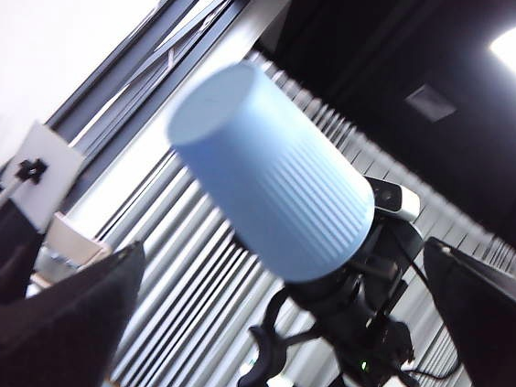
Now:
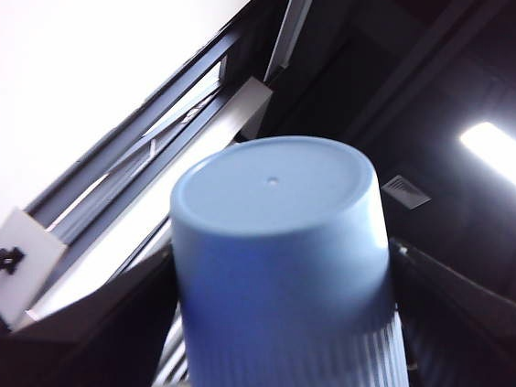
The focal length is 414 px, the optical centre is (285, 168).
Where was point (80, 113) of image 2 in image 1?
[88, 24]
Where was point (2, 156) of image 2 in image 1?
[15, 70]
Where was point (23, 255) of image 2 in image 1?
[46, 166]
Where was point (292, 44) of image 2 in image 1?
out of view
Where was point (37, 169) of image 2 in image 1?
[52, 82]
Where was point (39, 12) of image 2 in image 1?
out of view
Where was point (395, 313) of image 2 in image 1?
moved
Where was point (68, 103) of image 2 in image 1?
[74, 13]
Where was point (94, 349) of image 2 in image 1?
on the gripper
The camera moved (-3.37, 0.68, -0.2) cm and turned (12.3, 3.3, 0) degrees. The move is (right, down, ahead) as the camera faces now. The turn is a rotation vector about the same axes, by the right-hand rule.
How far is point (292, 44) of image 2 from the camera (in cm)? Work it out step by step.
Match in image 1: out of view, so can't triangulate
Depth ≈ 364.4 cm
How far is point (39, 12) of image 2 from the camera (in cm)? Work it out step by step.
Match in image 1: out of view, so can't triangulate
Depth ≈ 89.4 cm
